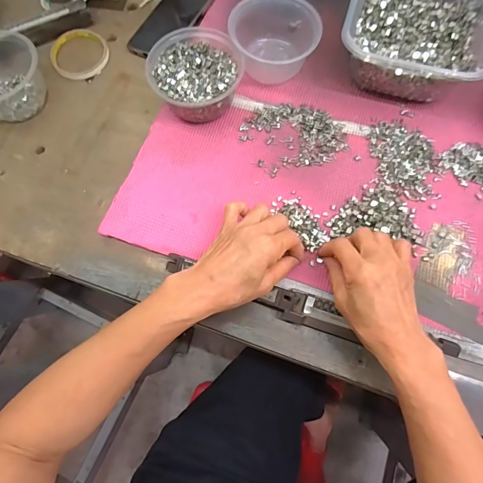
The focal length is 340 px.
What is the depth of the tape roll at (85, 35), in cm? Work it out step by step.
Opposite edges: (50, 54), (109, 54)
Physical size: about 8.8 cm
Apparent size = 109 - 50 = 59 px
Depth = focal length * physical size / apparent size = 340 * 8.8 / 59 = 50.7 cm
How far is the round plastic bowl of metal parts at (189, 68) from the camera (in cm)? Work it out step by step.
Opposite edges: (145, 73), (243, 73)
Physical size: about 12.6 cm
Apparent size = 243 - 145 = 98 px
Depth = focal length * physical size / apparent size = 340 * 12.6 / 98 = 43.7 cm
